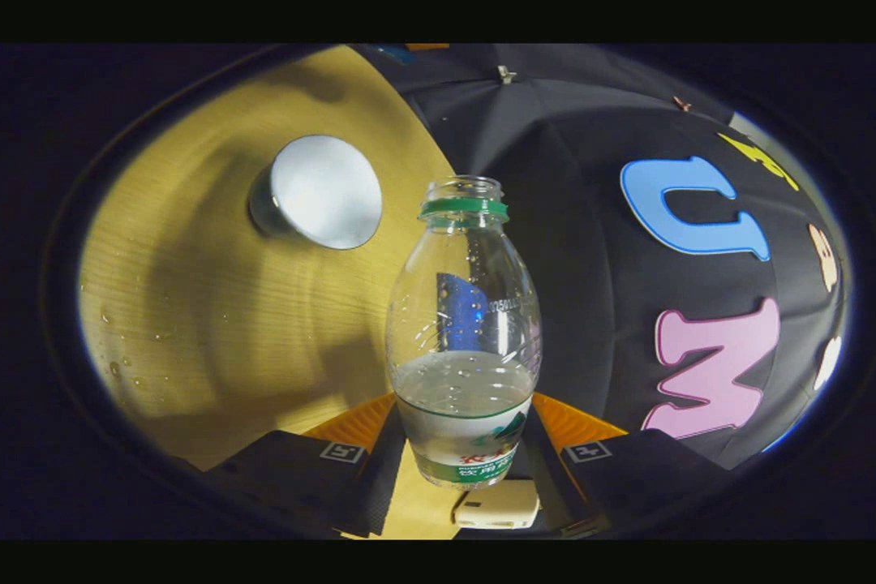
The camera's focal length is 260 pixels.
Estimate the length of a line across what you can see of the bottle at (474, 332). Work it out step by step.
Physical span: about 6.0 cm
Opposite edges: (386, 332), (539, 332)
Apparent span = 539 - 386 = 153 px
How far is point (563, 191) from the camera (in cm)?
42.1
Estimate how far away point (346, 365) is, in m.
0.157
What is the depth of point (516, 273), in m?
0.095
